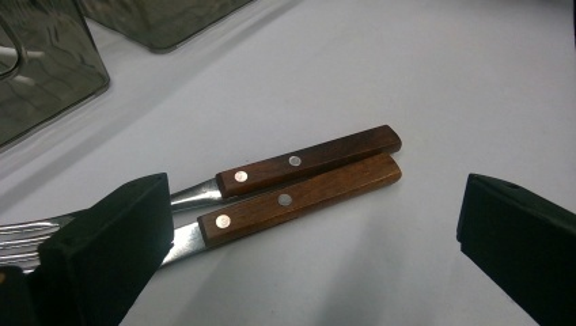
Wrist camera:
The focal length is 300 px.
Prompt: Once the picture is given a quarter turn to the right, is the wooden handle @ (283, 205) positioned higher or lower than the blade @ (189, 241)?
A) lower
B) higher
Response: A

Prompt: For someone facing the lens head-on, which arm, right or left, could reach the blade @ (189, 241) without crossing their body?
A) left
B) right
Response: B

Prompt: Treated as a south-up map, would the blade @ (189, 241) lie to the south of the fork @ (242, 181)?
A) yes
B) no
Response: B

